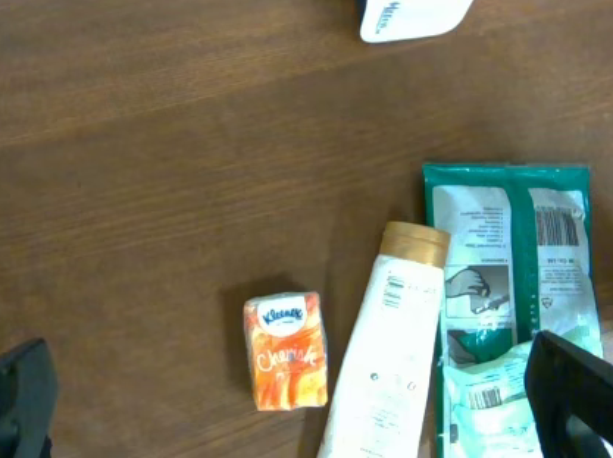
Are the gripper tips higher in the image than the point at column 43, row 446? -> yes
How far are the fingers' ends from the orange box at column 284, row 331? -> 24.9 cm
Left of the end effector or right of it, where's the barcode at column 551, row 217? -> right
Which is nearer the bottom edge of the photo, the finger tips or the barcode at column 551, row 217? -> the finger tips
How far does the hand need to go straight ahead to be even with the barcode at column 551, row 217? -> 26.1 cm
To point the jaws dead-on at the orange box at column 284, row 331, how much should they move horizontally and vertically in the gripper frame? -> 0.7 cm left; 16.2 cm down
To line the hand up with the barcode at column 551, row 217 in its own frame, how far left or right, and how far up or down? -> 20.5 cm right; 11.0 cm down
